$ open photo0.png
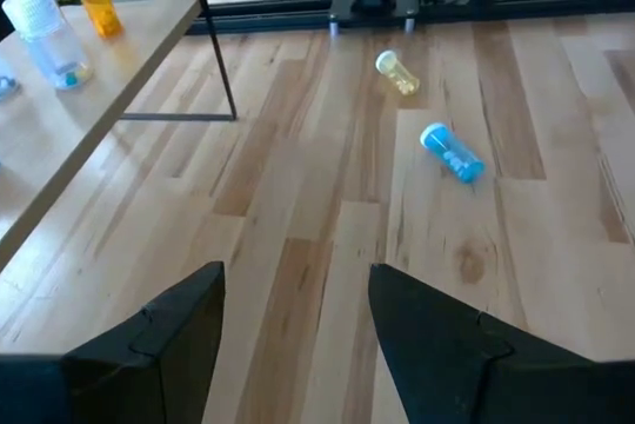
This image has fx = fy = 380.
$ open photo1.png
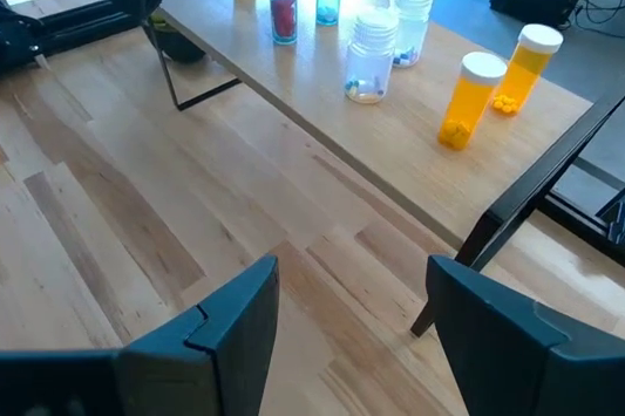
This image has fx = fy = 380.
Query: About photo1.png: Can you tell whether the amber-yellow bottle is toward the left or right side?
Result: right
